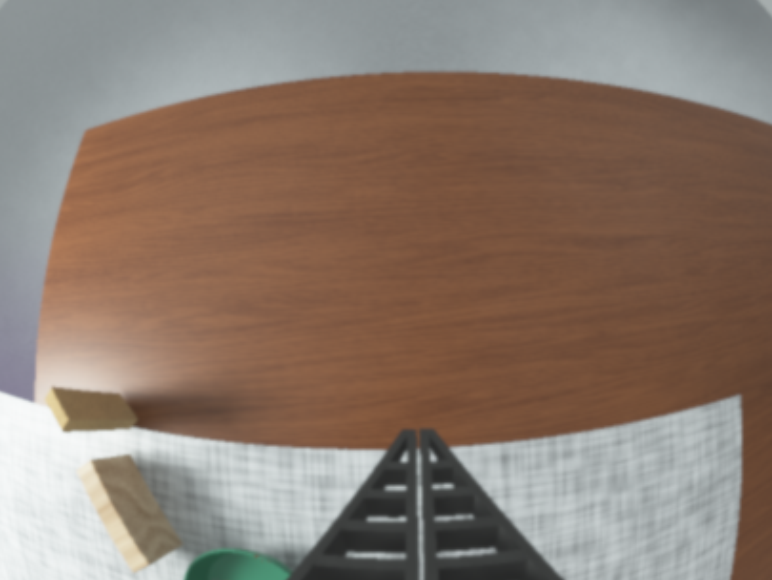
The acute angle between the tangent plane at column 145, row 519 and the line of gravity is 0 deg.
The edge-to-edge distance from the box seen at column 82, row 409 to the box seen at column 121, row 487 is 16 mm.
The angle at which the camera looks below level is 75 deg.
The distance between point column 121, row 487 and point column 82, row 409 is 51 mm.
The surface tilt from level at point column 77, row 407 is 90 deg.
